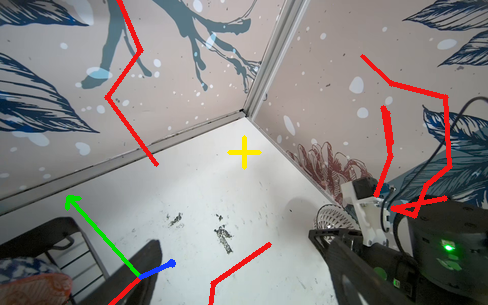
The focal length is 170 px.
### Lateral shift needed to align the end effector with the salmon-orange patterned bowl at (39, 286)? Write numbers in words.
Left by two hundred twenty-three millimetres

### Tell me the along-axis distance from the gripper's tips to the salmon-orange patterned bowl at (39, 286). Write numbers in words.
Forty-seven millimetres

